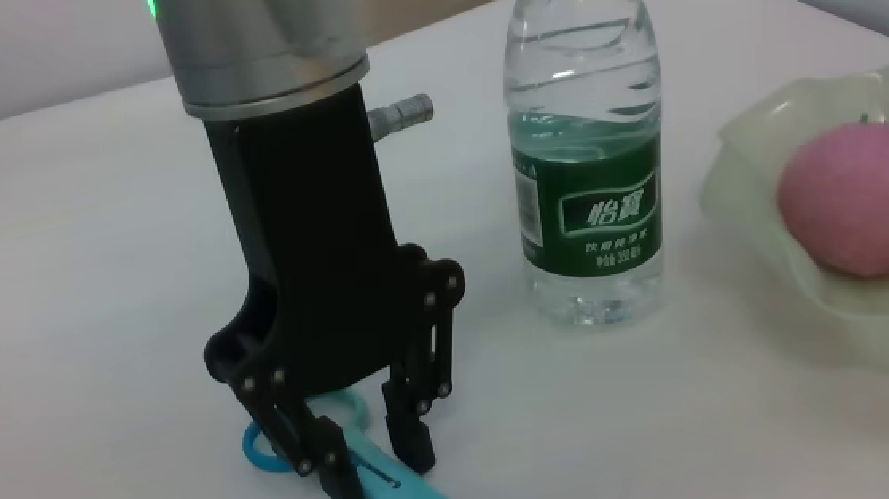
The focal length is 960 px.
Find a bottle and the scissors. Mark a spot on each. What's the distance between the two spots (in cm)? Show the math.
Bottle: at (582, 82), depth ≈ 35.5 cm
Scissors: at (391, 487), depth ≈ 34.5 cm
Offset across the image ≈ 16.2 cm
Depth offset = 35.5 − 34.5 = 1.0 cm
Straight-line distance = √(offset across the image² + depth offset²) = √(16.2² + 1.0²) = 16.2 cm
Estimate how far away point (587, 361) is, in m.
0.395
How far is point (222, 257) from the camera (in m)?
0.518
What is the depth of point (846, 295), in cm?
39.6
